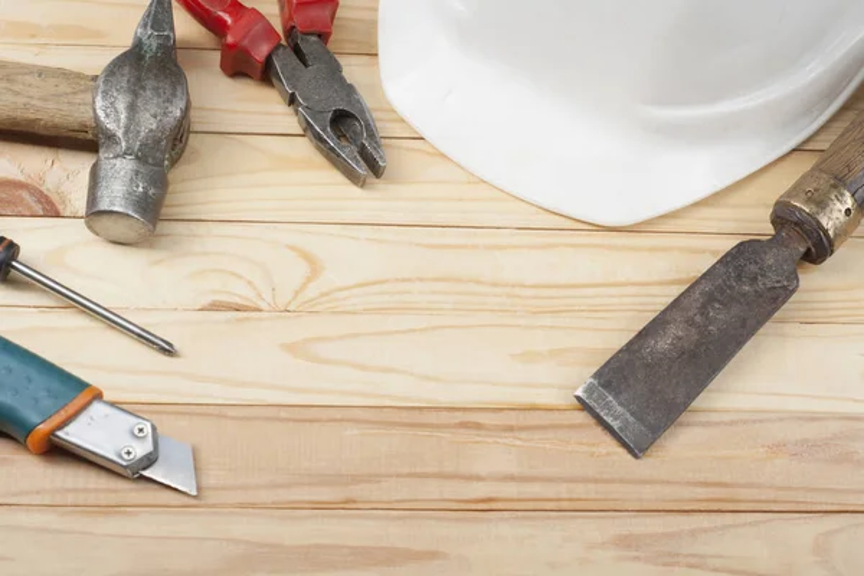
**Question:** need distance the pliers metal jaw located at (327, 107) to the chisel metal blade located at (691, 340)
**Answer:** 196 mm.

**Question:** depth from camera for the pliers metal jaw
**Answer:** 767 mm.

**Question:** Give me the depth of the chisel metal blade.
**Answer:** 725 mm.

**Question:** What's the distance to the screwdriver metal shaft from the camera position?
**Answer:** 702 mm.

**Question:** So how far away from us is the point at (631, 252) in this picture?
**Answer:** 772 mm.

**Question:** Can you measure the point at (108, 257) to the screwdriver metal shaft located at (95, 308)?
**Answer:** 34 mm.

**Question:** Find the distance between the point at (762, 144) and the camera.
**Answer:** 799 mm.

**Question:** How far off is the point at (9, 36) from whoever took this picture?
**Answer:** 791 mm.

